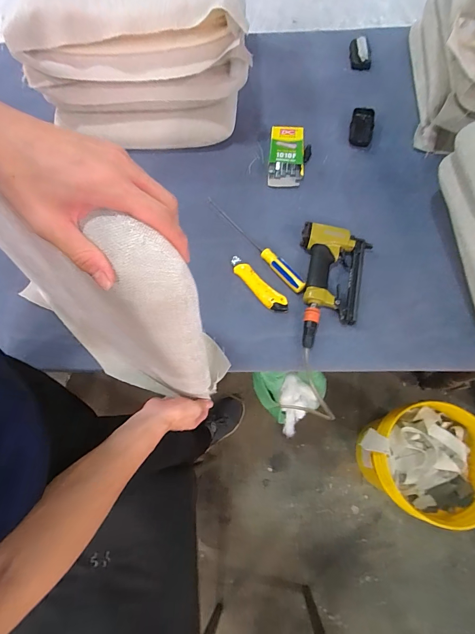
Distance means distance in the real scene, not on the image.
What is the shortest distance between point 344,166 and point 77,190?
708 millimetres

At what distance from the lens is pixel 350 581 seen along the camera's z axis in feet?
3.637

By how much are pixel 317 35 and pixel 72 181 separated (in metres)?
1.058

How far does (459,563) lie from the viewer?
3.622 feet

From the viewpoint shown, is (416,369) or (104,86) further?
(104,86)

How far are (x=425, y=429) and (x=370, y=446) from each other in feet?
0.628

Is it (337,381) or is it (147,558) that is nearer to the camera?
(147,558)

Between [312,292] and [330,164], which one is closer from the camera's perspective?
[312,292]

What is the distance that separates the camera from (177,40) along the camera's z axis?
633mm

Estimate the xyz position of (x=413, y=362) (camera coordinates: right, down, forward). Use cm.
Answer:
(32.9, 8.5, 60.4)

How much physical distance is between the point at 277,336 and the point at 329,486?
89.7cm

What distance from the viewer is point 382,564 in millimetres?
1118

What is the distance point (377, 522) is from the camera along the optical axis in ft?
3.866

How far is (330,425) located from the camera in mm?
1300

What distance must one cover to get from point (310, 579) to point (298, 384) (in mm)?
832

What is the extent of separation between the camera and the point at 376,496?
47.51 inches

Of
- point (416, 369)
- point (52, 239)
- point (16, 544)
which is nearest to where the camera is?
point (52, 239)

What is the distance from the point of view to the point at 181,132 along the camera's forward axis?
768mm

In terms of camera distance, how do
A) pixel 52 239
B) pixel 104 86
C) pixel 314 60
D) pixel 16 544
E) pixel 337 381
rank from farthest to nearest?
pixel 337 381
pixel 314 60
pixel 104 86
pixel 16 544
pixel 52 239

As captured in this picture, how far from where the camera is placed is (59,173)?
9.19 inches

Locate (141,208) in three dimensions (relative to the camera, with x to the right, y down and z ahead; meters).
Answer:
(-0.075, -0.084, 0.252)

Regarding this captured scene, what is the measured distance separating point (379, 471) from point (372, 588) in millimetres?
485

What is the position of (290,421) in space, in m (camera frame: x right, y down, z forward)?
(0.152, 0.298, 0.922)
